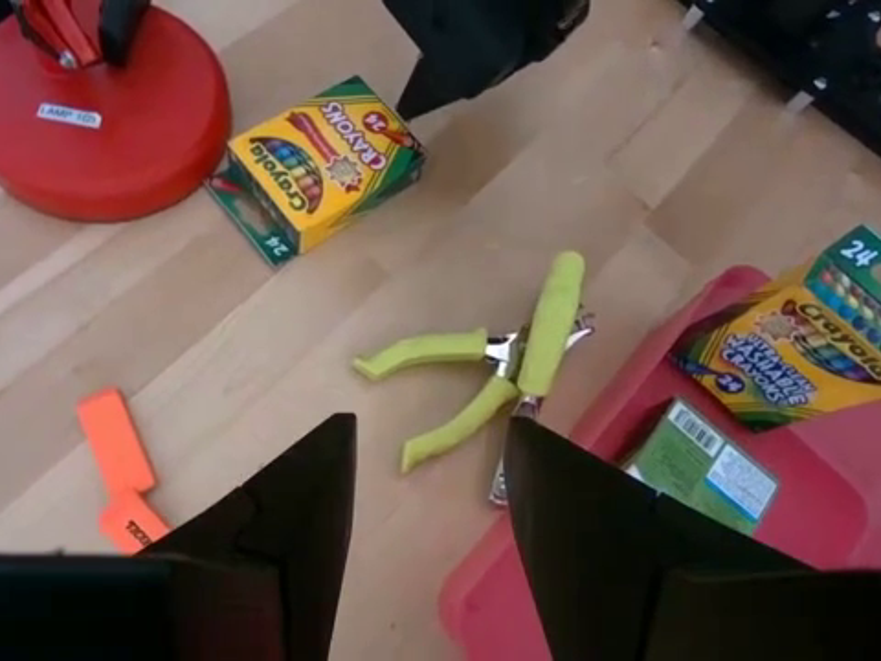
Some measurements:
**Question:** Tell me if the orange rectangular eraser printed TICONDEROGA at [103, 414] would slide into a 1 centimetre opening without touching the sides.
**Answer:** no

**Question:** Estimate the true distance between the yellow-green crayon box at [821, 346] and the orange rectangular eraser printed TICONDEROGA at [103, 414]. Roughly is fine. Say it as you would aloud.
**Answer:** thirty-six centimetres

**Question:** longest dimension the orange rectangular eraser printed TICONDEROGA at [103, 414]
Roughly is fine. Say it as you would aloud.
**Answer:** five centimetres

